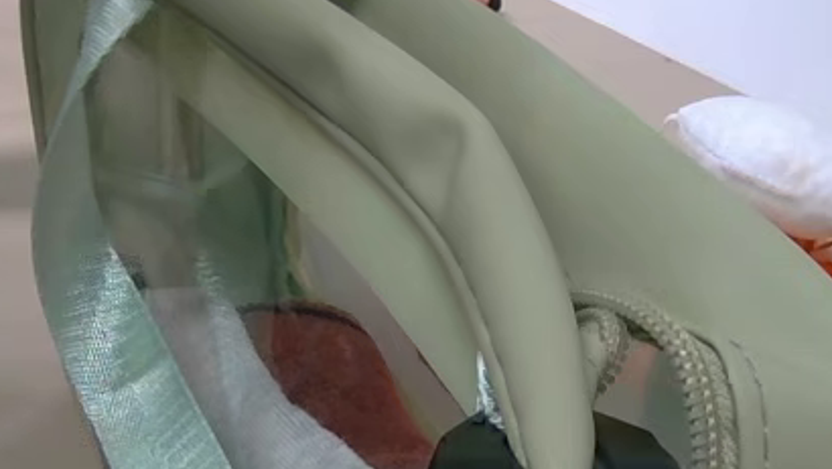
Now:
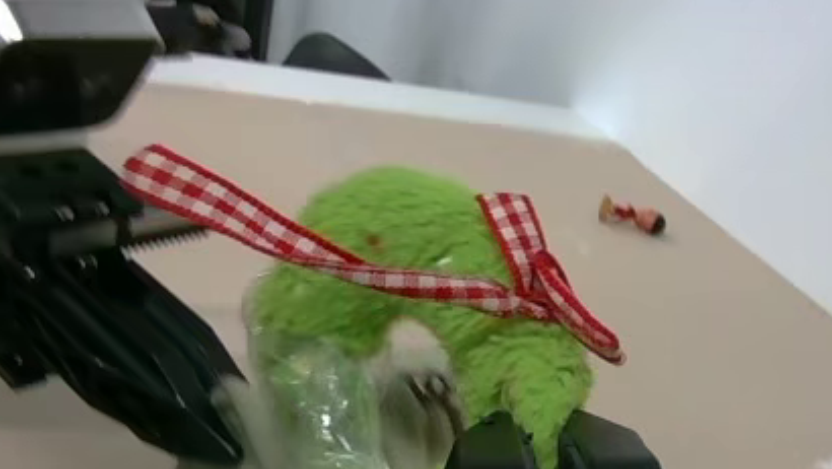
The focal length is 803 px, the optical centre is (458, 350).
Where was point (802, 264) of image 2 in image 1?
[639, 13]
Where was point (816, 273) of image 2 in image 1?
[653, 17]
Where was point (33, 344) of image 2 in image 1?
out of view
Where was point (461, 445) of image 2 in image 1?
on the gripper
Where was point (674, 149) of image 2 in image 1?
out of view
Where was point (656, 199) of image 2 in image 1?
out of view
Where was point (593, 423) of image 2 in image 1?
on the gripper
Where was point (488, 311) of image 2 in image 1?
out of view
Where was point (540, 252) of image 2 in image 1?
out of view
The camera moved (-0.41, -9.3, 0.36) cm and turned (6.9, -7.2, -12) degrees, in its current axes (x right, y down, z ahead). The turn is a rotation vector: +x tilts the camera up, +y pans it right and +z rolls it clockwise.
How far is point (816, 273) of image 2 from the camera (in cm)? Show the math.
In image 1: (653, 17)
Lens distortion: small
With the camera's turn undone = (653, 17) rotated by (-6.9, 7.2, 12) degrees = (810, 171)
Shift in y = 171 - 273 = -102 px
Pixels from centre = 171 - 350 = -179 px
Depth = (focal length × move down - pixels from centre × move ahead) / shift = (803 × (-9.3) - (-179) × 0.36) / (-102) = (-7467.9 - (-64.44)) / (-102) = -7403.46 / (-102) = 72.6 cm
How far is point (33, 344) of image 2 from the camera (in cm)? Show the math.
In image 1: out of view, so can't triangulate
Depth by eye ≈ 20.8 cm
